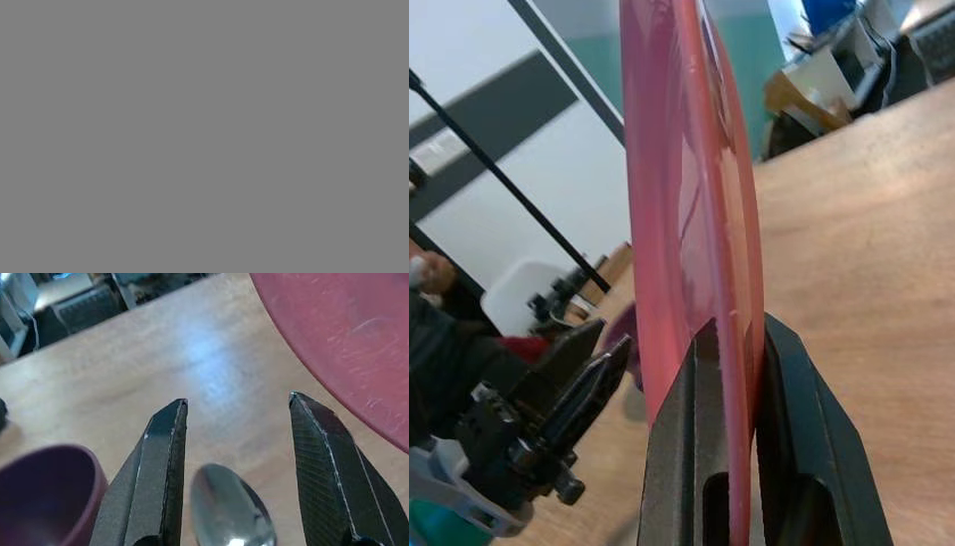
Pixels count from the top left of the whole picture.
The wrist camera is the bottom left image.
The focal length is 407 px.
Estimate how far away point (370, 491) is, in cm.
7.3
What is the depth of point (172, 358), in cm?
43.0
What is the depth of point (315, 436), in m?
0.087
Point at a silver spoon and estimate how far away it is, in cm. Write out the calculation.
Location: (230, 527)
Endpoints: (193, 530), (275, 530)
Apparent span = 275 - 193 = 82 px
True span: about 4.4 cm
Depth = focal length * true span / apparent span = 407 * 4.4 / 82 = 21.8 cm
